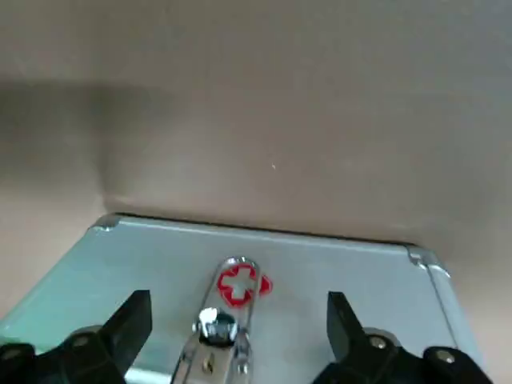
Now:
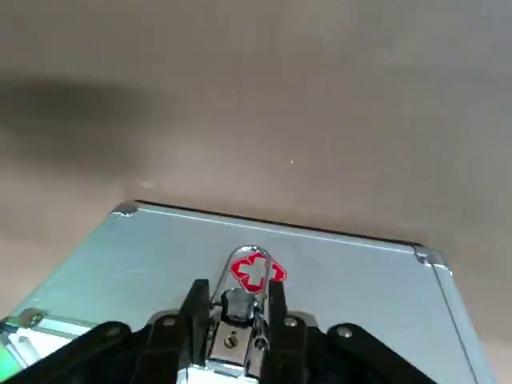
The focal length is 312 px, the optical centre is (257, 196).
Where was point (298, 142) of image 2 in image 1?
[279, 145]
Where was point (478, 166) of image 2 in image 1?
[469, 161]
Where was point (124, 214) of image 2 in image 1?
[104, 229]
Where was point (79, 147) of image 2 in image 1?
[54, 162]
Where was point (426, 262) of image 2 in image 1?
[420, 263]
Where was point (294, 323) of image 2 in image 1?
on the gripper
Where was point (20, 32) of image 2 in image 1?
out of view
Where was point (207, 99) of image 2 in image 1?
[181, 106]
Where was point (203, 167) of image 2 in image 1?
[184, 176]
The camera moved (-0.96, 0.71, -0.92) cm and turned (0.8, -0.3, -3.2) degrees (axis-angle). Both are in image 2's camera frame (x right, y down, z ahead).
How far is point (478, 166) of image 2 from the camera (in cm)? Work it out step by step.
Same point in image 1: (469, 161)
Lens distortion: small
Corrected for the turn = (469, 161) rotated by (-0.8, 0.3, 3.2) degrees = (473, 177)
Shift in y = 177 - 166 = 11 px
Pixels from centre = 177 - 196 = -19 px
Depth = (focal length × move down - pixels from centre × move ahead) / shift = (312 × 0.71 - (-19) × (-0.92)) / 11 = (221.52 - 17.48) / 11 = 204.04 / 11 = 18.5 cm
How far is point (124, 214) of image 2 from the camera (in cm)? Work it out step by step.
Same point in image 1: (104, 229)
Lens distortion: small
Corrected for the turn = (104, 229) rotated by (-0.8, 0.3, 3.2) degrees = (104, 225)
Shift in x = 104 - 124 = -20 px
Pixels from centre = 104 - 257 = -153 px
Depth = (focal length × move right - pixels from centre × move ahead) / shift = (312 × (-0.96) - (-153) × (-0.92)) / (-20) = (-299.52 - 140.76) / (-20) = -440.28 / (-20) = 22.0 cm
